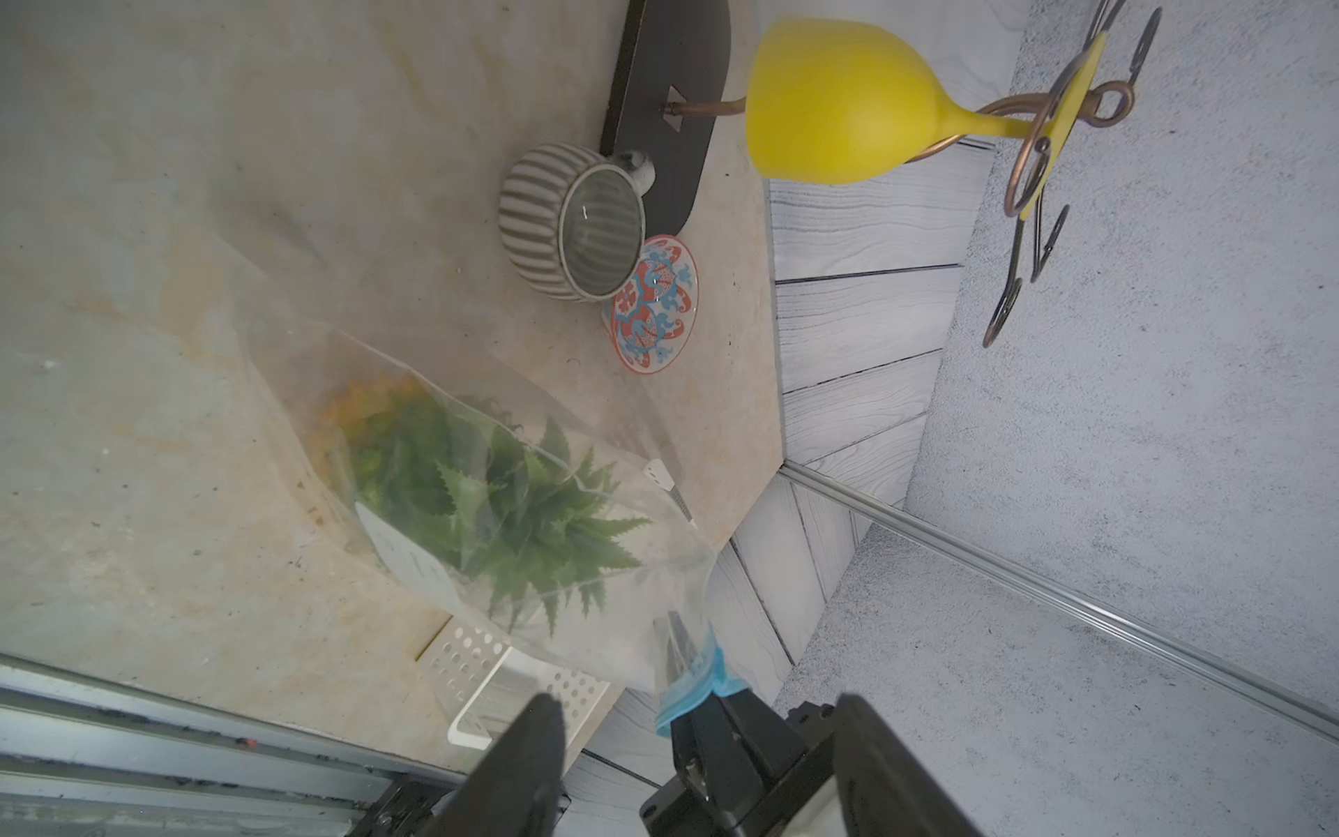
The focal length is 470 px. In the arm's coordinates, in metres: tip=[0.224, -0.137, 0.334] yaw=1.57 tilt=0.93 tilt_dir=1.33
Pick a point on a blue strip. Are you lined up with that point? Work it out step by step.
Blue strip: pixel (697, 683)
Where the gripper would land if it went straight down: (207, 312)
Gap right in the picture: about 0.049 m
Gap up in the picture: about -0.107 m
Picture right, in the arm's axes = (cos(yaw), sin(yaw)) = (cos(1.57), sin(1.57)) = (0.001, 1.000)
Picture up, in the arm's axes = (-sin(yaw), cos(yaw)) = (-1.000, 0.001)
Move = gap right * picture right + gap up * picture up = 0.049 * (0.001, 1.000) + (-0.107) * (-1.000, 0.001) = (0.107, 0.049) m
New position = tip + move = (0.224, -0.137) + (0.107, 0.049) = (0.331, -0.088) m
Length of the move = sqrt(0.107^2 + 0.049^2) = 0.118 m
Lined up (within 0.02 m)? 0.118 >= 0.02, so no
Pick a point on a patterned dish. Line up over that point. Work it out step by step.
Patterned dish: pixel (651, 304)
Where the gripper would land if it went straight down: (207, 312)
Gap right in the picture: about 0.295 m
Gap up in the picture: about -0.082 m
Picture right, in the arm's axes = (cos(yaw), sin(yaw)) = (cos(1.57), sin(1.57)) = (0.001, 1.000)
Picture up, in the arm's axes = (-sin(yaw), cos(yaw)) = (-1.000, 0.001)
Move = gap right * picture right + gap up * picture up = 0.295 * (0.001, 1.000) + (-0.082) * (-1.000, 0.001) = (0.082, 0.295) m
New position = tip + move = (0.224, -0.137) + (0.082, 0.295) = (0.306, 0.158) m
Length of the move = sqrt(0.082^2 + 0.295^2) = 0.306 m
Lined up to begin with (within 0.02 m)? 0.306 >= 0.02, so no
